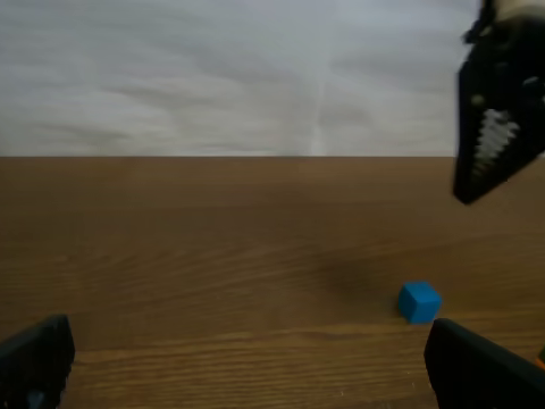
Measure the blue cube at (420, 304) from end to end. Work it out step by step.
Real size ≈ 3.8 cm
Edges: (420, 282), (420, 323)
Apparent size = 323 - 282 = 41 px
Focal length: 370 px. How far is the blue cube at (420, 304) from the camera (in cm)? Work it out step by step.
Distance from the camera = focal length · real size / apparent size = 370 · 3.8 / 41 = 34.3 cm
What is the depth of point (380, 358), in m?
0.308
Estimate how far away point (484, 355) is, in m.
0.074
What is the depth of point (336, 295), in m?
0.371
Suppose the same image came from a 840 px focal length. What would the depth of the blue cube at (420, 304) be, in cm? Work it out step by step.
Distance from the camera = focal length · real size / apparent size = 840 · 3.8 / 41 = 77.9 cm
